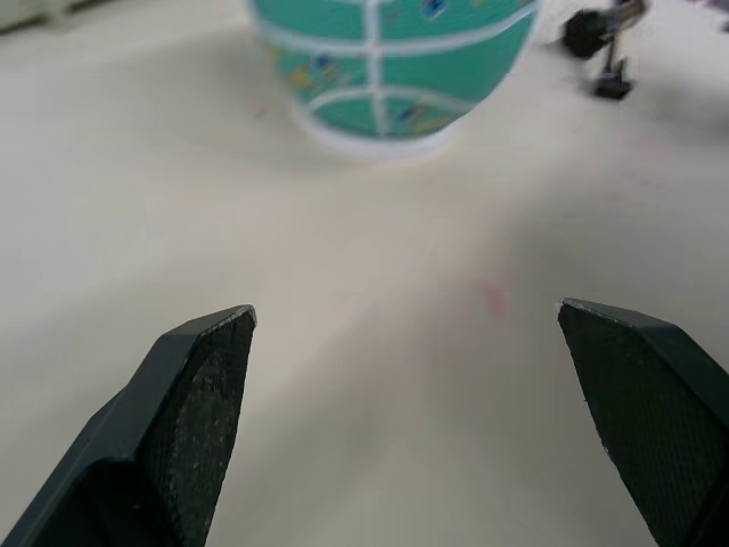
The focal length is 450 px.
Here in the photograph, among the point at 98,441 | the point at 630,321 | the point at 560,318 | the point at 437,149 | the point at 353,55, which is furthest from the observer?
the point at 437,149

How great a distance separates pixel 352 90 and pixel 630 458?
0.664ft

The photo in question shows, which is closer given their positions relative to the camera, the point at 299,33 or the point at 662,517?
the point at 662,517

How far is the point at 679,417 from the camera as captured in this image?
64 mm

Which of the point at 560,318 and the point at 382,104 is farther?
the point at 382,104

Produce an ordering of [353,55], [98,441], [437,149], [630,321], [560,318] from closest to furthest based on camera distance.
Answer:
[98,441] < [630,321] < [560,318] < [353,55] < [437,149]

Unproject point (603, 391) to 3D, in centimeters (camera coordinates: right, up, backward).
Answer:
(4.6, -2.2, -8.5)

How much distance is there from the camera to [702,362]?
2.57 inches

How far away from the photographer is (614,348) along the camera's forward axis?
0.08 m

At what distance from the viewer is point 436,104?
0.24 m

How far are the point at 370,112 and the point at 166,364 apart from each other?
0.668 ft

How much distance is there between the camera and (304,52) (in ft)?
0.70

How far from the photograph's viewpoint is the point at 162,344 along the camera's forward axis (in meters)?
0.07

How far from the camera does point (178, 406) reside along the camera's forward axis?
2.46 inches

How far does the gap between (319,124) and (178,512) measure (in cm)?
26.4

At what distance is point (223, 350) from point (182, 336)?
11mm

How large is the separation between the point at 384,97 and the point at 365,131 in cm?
3.5

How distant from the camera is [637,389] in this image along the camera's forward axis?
0.242ft

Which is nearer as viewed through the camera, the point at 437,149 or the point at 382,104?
the point at 382,104

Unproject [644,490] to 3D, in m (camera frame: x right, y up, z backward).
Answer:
(0.046, -0.036, -0.073)

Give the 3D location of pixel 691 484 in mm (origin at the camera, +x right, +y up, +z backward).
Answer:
(46, -29, -62)

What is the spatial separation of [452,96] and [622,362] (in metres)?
0.19

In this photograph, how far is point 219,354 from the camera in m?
0.08
